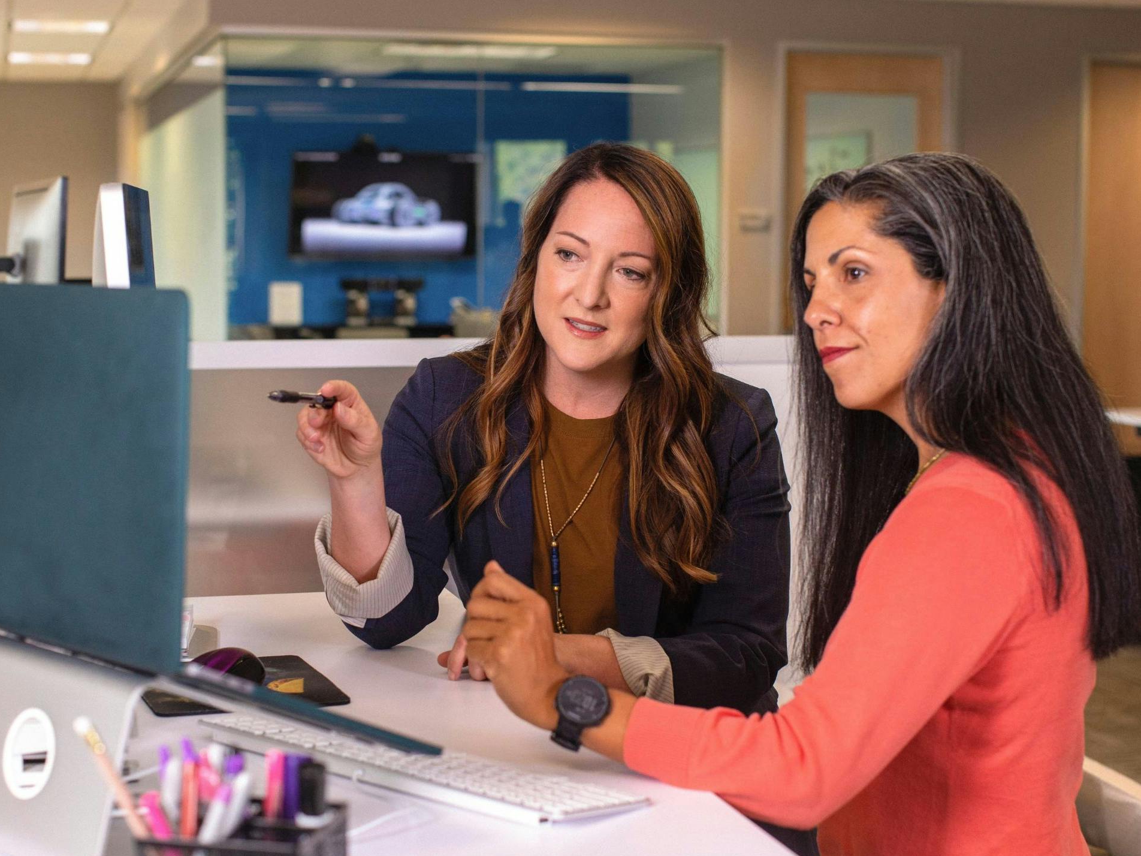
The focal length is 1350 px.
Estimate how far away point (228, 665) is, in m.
1.476
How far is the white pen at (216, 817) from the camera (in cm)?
79.2
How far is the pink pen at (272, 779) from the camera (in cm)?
81.7
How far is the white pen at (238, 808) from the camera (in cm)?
79.6
